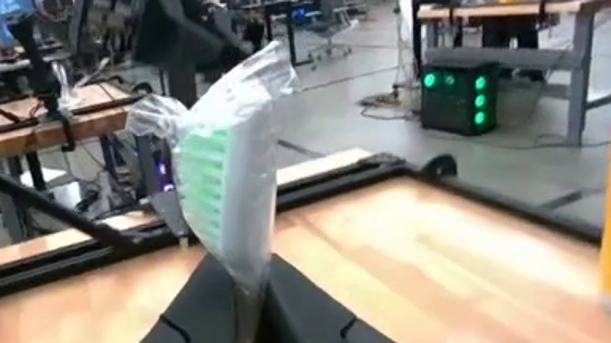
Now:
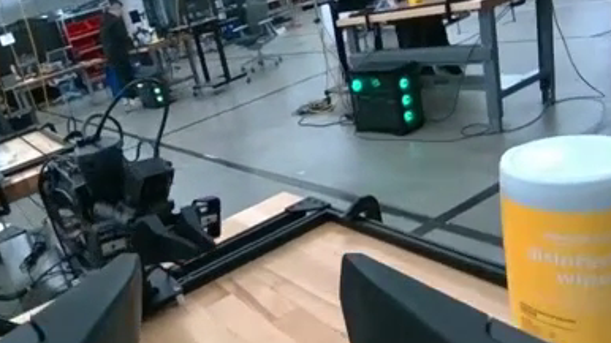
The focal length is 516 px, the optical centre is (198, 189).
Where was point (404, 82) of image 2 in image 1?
[480, 82]
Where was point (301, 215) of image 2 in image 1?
[375, 167]
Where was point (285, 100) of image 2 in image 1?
[350, 90]
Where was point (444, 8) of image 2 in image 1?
[537, 8]
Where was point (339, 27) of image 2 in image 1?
[419, 20]
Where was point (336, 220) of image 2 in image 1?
[411, 174]
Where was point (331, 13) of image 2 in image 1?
[412, 4]
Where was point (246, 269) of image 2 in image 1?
[314, 207]
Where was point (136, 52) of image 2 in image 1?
[204, 26]
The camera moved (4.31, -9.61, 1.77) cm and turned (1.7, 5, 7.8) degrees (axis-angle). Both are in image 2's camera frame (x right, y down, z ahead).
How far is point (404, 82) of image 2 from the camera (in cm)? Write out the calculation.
Same point in image 1: (480, 82)
Lens distortion: small
Corrected for the turn = (480, 82) rotated by (-1.7, -5, -7.8) degrees = (408, 69)
Disparity in y = 69 - 82 = -13 px
Pixels from centre = 69 - 189 = -120 px
Depth = (focal length × move down - pixels from centre × move ahead) / disparity = (516 × (-9.61) - (-120) × 1.77) / (-13) = (-4958.76 - (-212.4)) / (-13) = -4746.36 / (-13) = 365.1 cm
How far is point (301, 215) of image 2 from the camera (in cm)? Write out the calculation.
Same point in image 1: (375, 167)
Lens distortion: small
Corrected for the turn = (375, 167) rotated by (-1.7, -5, -7.8) degrees = (323, 162)
Disparity in y = 162 - 215 = -53 px
Pixels from centre = 162 - 189 = -27 px
Depth = (focal length × move down - pixels from centre × move ahead) / disparity = (516 × (-9.61) - (-27) × 1.77) / (-53) = (-4958.76 - (-47.79)) / (-53) = -4910.97 / (-53) = 92.7 cm
